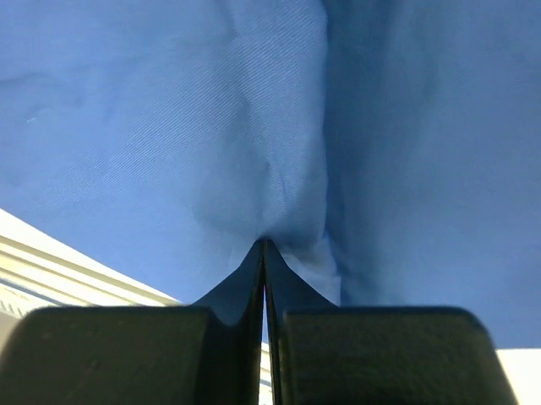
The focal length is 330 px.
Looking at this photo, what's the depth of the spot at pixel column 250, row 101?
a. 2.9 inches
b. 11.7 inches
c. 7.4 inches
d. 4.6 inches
d

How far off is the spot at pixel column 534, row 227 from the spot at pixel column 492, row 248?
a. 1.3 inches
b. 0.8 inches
b

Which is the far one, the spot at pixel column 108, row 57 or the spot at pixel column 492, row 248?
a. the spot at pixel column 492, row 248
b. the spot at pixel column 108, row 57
a

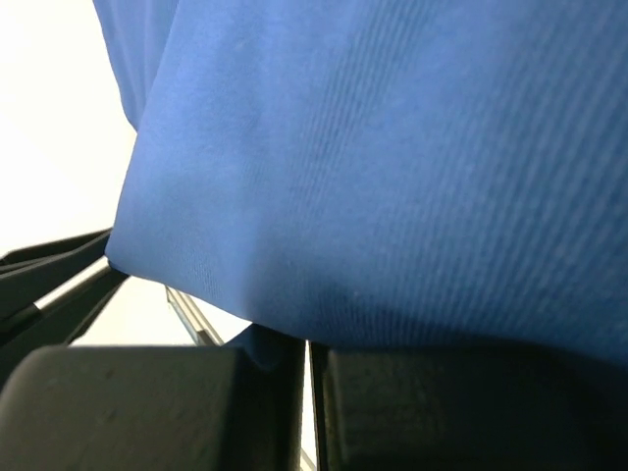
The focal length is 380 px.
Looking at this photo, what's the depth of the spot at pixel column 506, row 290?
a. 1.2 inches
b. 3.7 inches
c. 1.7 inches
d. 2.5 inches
d

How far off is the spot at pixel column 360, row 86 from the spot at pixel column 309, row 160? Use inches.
0.8 inches

